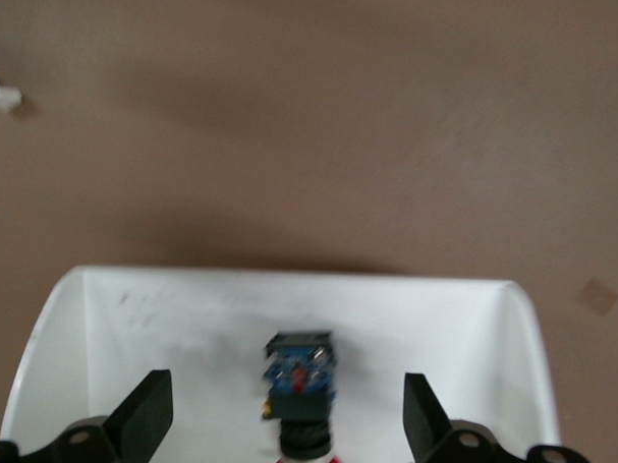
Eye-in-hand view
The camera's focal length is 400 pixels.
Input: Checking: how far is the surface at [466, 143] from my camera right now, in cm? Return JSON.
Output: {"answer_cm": 34.3}
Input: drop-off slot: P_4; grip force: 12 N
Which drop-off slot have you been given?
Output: The drop-off slot is P_4.
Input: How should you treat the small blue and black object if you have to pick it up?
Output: Grip it gently; it may be delicate.
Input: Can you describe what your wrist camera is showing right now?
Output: I'm looking down at an open white container with rounded corners on a plain brown surface. Two black gripper fingers come in from the bottom of the view, and between them is a small object with blue, black and red parts. A bit of something white is also visible at the left edge.
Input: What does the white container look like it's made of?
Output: Smooth, hard plastic.
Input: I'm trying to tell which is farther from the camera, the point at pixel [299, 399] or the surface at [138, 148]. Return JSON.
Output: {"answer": "surface at [138, 148]"}
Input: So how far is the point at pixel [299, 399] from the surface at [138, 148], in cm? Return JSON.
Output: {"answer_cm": 27.6}
